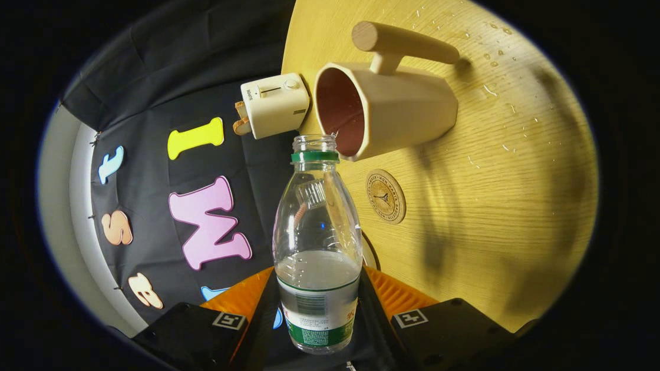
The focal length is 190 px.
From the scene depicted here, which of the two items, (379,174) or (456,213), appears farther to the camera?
(379,174)

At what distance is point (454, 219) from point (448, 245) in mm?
41

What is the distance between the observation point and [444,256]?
19.8cm

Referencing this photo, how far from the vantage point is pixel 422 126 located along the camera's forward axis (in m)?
0.120

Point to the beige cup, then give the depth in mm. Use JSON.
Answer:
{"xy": [387, 109], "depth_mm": 96}

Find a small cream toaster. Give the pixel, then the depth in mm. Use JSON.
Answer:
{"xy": [274, 105], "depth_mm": 377}

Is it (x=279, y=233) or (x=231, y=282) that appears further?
(x=231, y=282)

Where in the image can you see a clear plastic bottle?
(317,248)

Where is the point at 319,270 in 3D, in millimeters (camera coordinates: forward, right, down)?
(101, -6, 56)

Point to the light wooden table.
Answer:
(505,206)

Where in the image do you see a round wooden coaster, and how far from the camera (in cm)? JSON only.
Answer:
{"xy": [386, 196], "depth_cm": 28.2}

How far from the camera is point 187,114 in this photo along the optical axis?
26.00 inches

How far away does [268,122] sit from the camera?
0.423 m

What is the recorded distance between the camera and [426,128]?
0.125m

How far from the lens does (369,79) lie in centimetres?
8.9

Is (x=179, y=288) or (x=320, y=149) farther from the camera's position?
(x=179, y=288)

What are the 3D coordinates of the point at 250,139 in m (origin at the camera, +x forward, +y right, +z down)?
(0.681, -0.306, -0.207)

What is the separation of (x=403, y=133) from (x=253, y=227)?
616 millimetres

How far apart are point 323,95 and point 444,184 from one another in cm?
15.7

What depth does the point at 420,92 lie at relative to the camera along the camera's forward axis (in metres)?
0.103

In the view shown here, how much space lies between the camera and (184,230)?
554 mm

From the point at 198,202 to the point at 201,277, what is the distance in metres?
0.328
